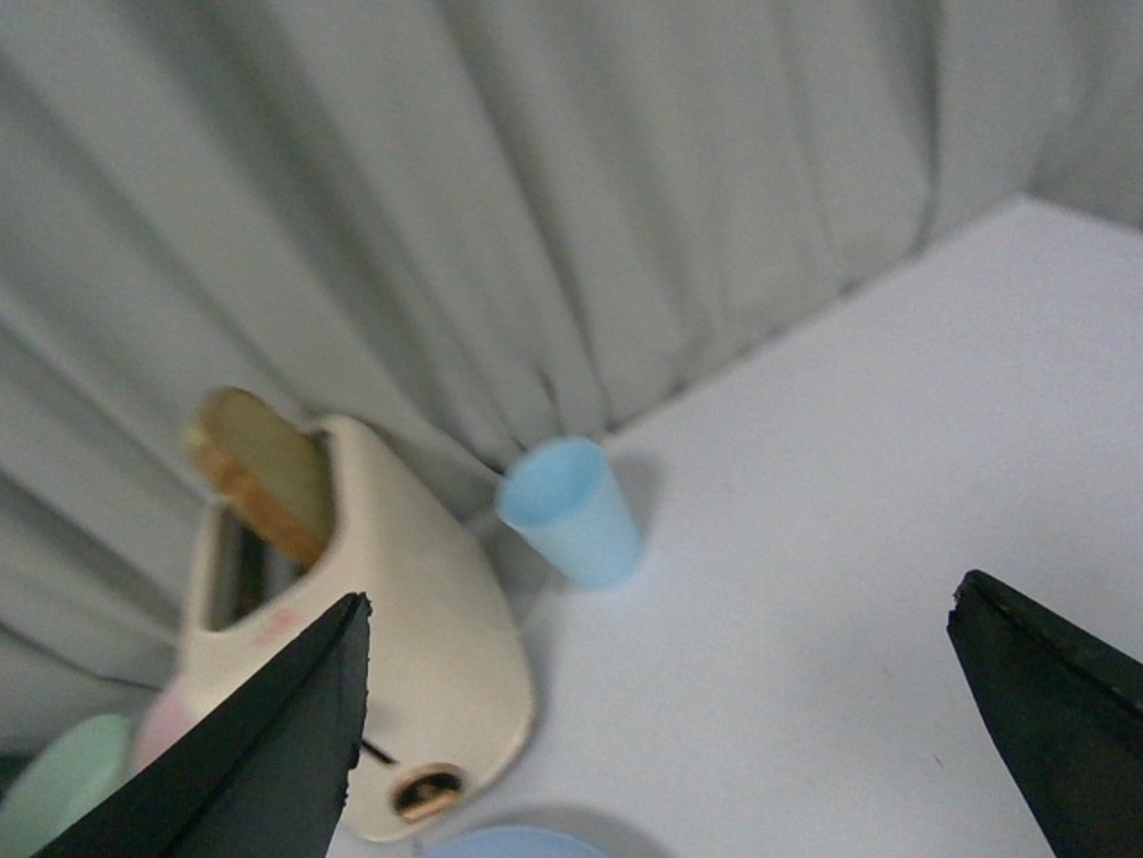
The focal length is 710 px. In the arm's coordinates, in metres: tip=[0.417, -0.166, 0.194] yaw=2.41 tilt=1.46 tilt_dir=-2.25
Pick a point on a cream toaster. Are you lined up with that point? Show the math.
Cream toaster: pixel (450, 715)
Going straight down, the gripper lands: below the image
Offset right in the image ≈ -0.175 m
Offset up in the image ≈ 0.140 m
Image right, in the arm's axes = (cos(yaw), sin(yaw)) = (cos(2.41), sin(2.41)) = (-0.744, 0.668)
Image up, in the arm's axes = (-sin(yaw), cos(yaw)) = (-0.668, -0.744)
Move = offset right × image right + offset up × image up = -0.175 × (-0.744, 0.668) + 0.140 × (-0.668, -0.744) = (0.037, -0.221) m
Goal = tip + move = (0.417, -0.166) + (0.037, -0.221) = (0.454, -0.387) m
Length of the move = √(0.037² + (-0.221)²) = 0.224 m
Lined up (within 0.02 m)? 0.224 ≥ 0.02, so no
